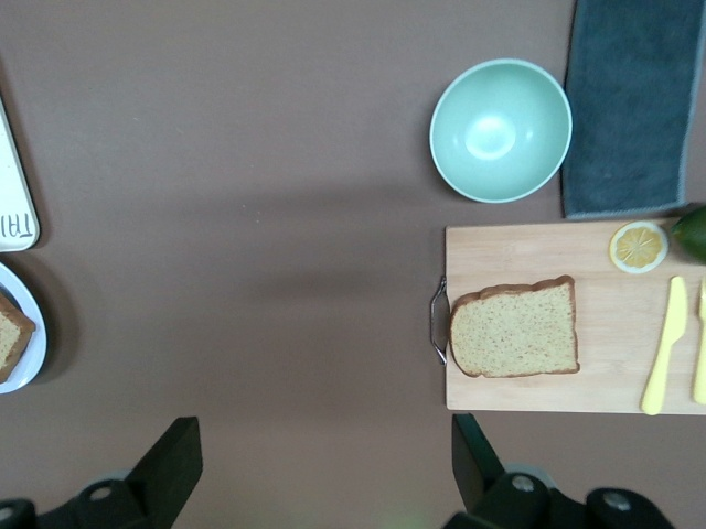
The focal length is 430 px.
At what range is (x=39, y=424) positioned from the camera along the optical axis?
653 millimetres

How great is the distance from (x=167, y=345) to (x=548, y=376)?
0.500 meters

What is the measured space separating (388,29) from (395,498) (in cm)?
60.4

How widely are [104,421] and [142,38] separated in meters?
0.534

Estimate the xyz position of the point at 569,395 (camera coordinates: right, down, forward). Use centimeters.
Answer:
(26.2, 15.8, 51.8)

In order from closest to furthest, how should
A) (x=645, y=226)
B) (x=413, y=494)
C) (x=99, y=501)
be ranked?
(x=99, y=501) → (x=645, y=226) → (x=413, y=494)

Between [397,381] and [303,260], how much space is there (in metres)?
0.199

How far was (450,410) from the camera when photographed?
55.8cm

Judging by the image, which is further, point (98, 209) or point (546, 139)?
point (98, 209)

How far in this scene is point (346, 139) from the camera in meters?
0.481

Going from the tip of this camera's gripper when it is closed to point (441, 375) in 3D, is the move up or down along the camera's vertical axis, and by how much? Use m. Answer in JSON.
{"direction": "down", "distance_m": 0.080}

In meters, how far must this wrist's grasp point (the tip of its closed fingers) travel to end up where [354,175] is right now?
0.366

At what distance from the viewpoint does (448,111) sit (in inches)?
16.86

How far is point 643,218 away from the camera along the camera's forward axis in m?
0.463

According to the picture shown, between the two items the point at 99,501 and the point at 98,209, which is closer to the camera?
the point at 99,501

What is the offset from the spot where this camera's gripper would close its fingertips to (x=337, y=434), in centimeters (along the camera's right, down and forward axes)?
(-1.5, 17.4, 42.5)

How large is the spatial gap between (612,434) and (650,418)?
0.048 m

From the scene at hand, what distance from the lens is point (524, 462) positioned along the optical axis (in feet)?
1.830

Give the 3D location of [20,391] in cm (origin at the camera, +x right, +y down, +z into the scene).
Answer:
(-50.7, 19.0, 64.0)

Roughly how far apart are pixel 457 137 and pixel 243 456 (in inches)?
20.64

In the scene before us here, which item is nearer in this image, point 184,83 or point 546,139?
point 546,139

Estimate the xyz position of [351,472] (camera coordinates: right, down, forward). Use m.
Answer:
(-0.006, 0.293, 0.603)

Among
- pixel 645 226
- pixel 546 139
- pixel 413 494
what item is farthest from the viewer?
pixel 413 494

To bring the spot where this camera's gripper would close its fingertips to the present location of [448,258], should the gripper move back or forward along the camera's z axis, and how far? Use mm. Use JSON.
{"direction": "forward", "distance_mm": 329}

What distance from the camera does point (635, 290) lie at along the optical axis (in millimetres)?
476

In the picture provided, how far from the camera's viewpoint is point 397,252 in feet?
1.671

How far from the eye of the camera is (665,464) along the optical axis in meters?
0.534
